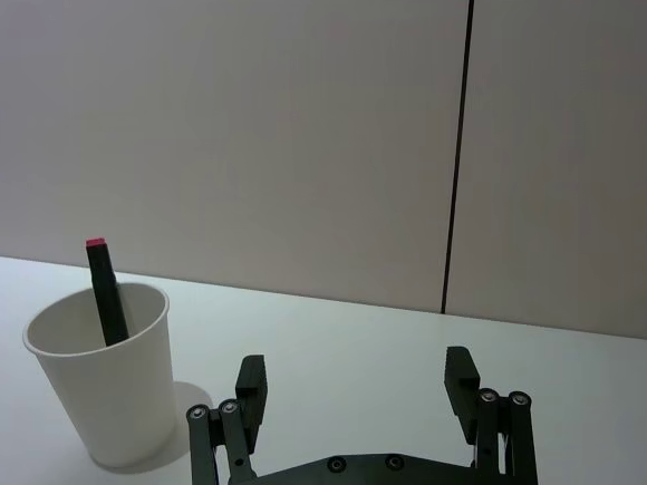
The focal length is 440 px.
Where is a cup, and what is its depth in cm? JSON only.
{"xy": [104, 396], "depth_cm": 28.6}
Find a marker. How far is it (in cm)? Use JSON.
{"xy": [106, 296], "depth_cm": 32.9}
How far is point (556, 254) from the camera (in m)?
0.457
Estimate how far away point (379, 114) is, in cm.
44.0
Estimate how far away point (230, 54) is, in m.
0.449
